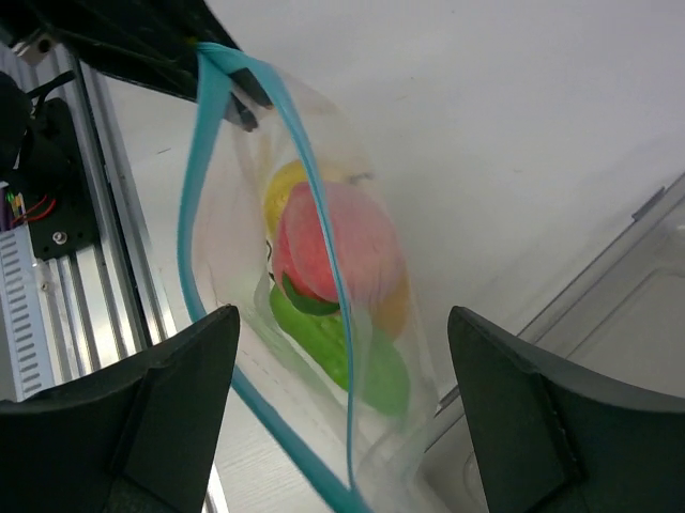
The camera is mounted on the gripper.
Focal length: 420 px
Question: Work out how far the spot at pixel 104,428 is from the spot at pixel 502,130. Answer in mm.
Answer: 473

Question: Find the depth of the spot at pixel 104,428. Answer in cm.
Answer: 6.7

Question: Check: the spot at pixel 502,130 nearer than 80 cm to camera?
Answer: yep

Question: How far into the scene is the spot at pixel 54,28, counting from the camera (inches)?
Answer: 6.2

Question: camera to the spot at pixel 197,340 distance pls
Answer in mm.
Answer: 109

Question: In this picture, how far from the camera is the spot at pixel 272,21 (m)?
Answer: 0.519

